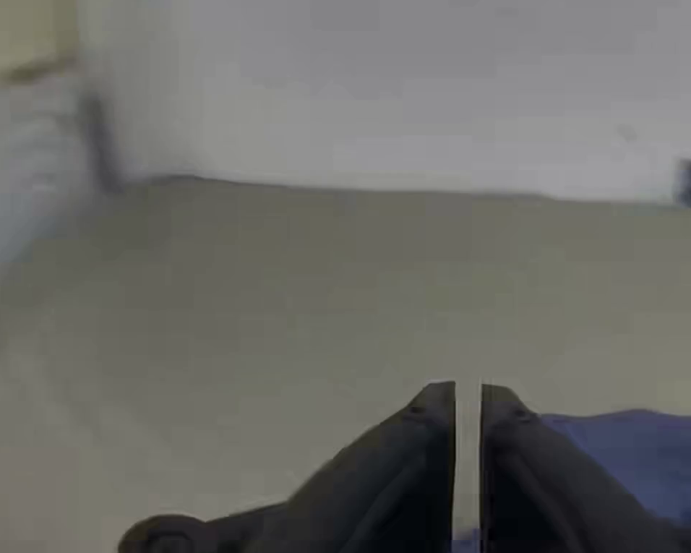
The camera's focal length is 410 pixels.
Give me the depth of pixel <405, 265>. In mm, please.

About 702mm.

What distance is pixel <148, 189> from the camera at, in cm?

About 108.7cm.

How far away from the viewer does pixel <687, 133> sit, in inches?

About 31.7in.

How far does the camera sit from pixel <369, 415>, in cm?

About 43.5cm.

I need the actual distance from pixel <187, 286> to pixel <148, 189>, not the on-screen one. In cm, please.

About 57.0cm.

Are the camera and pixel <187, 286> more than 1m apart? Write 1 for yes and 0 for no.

0

